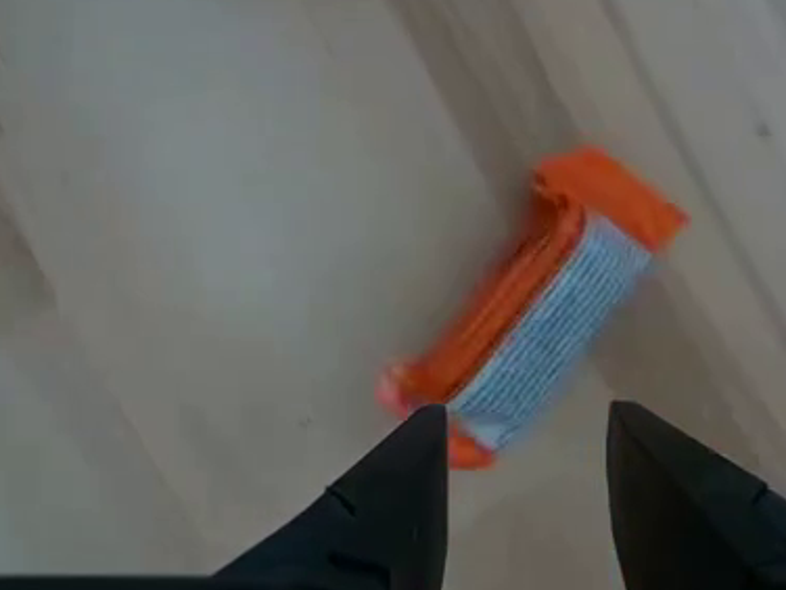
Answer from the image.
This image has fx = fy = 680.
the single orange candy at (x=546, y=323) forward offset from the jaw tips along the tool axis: 5.8 centimetres
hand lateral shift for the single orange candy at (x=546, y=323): 1.3 centimetres to the right
